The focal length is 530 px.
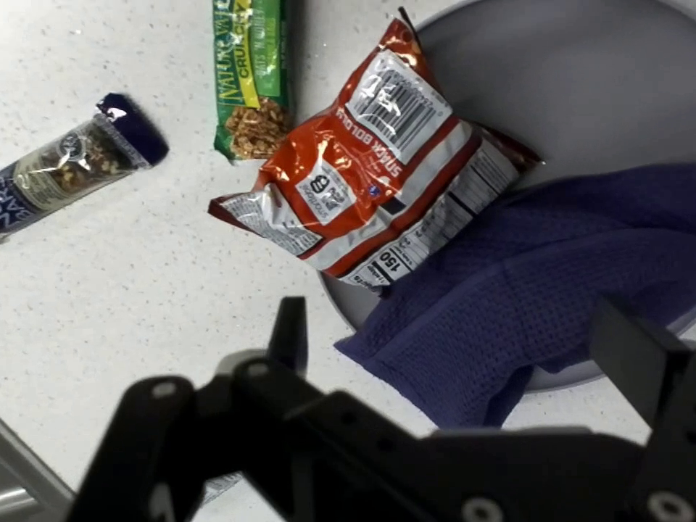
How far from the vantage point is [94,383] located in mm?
426

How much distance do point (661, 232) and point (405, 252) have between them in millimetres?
133

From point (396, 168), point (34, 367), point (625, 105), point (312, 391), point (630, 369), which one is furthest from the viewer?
point (34, 367)

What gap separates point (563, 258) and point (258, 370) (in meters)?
0.213

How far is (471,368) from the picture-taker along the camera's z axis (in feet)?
1.011

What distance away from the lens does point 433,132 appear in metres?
0.245

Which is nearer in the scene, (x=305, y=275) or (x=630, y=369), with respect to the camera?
(x=630, y=369)

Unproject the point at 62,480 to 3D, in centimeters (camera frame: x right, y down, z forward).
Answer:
(-26.1, 20.1, 48.8)

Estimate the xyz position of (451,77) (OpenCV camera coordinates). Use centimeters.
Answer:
(5.7, -10.1, 29.1)

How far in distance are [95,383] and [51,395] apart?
4.3cm

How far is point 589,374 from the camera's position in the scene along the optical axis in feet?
1.228

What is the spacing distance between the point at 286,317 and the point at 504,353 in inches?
7.42

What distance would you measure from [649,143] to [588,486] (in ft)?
0.880

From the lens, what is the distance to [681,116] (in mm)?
287

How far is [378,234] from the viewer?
27.2 cm

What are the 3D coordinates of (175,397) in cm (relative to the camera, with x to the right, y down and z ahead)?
(-3.4, 2.7, 10.6)

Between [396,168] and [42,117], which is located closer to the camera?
[396,168]

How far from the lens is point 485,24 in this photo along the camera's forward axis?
0.277m

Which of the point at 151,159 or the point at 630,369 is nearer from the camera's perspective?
the point at 630,369

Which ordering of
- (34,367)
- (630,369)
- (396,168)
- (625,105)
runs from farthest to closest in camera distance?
(34,367) → (625,105) → (396,168) → (630,369)

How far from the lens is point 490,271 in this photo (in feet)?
0.955

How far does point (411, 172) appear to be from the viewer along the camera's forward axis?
0.252 m
